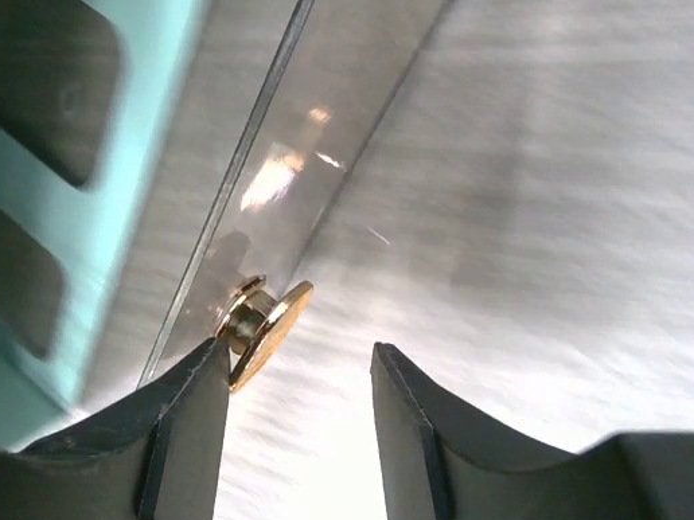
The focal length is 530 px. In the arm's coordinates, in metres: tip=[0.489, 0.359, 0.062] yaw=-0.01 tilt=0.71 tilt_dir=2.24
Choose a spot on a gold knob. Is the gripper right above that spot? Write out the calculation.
Gold knob: pixel (269, 325)
Where the gripper would land: (357, 308)
Offset right in the picture ~ -0.011 m
Offset up in the picture ~ 0.006 m, ignoring height (the point only appears below the landing spot because of the viewpoint)
Picture right, in the arm's axes = (cos(yaw), sin(yaw)) = (cos(-0.01), sin(-0.01)) = (1.000, -0.010)
Picture up, in the arm's axes = (-sin(yaw), cos(yaw)) = (0.010, 1.000)
Move = offset right * picture right + offset up * picture up = -0.011 * (1.000, -0.010) + 0.006 * (0.010, 1.000) = (-0.011, 0.006) m
Target = tip + move = (0.489, 0.359) + (-0.011, 0.006) = (0.478, 0.365) m
Distance to move = sqrt((-0.011)**2 + 0.006**2) = 0.013 m
Lined up (within 0.02 m)? 0.013 < 0.02, so yes
